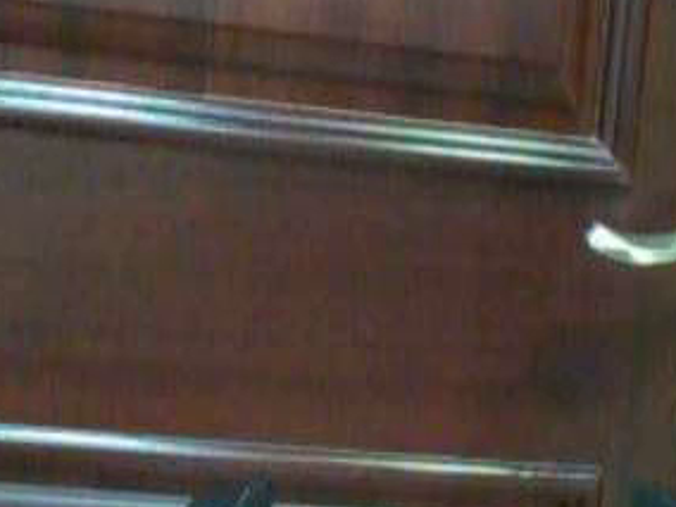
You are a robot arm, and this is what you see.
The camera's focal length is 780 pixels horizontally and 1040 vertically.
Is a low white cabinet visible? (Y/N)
N.
